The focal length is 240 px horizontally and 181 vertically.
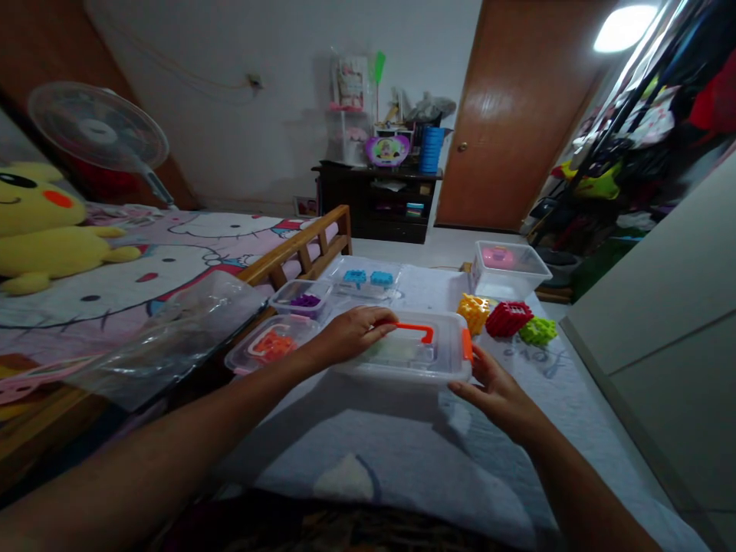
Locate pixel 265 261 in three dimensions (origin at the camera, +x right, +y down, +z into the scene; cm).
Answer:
(-25.7, -5.1, 64.3)

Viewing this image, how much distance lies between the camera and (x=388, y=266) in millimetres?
733

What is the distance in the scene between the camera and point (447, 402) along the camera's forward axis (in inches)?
14.62

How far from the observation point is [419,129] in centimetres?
165.7

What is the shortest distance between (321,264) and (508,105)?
2045mm

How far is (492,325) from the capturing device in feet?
1.60

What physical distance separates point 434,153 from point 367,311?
1865 millimetres

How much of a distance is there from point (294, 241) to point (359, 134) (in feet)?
5.20

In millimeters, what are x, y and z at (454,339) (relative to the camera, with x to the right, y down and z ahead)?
(130, 126, 345)

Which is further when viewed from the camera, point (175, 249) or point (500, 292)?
point (175, 249)

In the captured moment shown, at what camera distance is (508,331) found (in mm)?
460

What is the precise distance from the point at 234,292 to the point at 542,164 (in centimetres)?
247.2

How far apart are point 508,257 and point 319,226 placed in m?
1.05

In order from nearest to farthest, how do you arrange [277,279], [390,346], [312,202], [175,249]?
1. [390,346]
2. [277,279]
3. [175,249]
4. [312,202]

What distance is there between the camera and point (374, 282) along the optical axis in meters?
0.61

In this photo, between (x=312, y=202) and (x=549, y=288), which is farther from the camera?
(x=312, y=202)

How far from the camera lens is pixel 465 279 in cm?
67.5

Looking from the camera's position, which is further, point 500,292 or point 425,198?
point 425,198

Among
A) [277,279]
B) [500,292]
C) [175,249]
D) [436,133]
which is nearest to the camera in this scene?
[500,292]

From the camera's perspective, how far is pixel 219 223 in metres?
1.22

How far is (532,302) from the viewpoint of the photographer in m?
0.59

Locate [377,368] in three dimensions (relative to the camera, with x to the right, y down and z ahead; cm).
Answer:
(1.4, 16.1, 31.6)

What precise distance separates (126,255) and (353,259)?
804 millimetres
